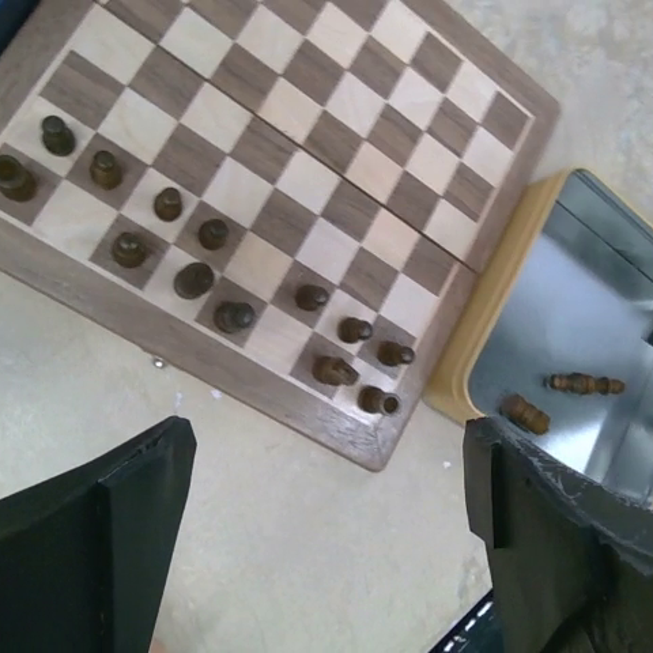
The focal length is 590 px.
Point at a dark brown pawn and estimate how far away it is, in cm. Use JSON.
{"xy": [15, 180], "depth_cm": 26.1}
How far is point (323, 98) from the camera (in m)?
0.35
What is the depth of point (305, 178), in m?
0.34
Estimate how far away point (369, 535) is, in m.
0.38
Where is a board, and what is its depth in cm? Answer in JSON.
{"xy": [339, 125], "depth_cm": 35.1}
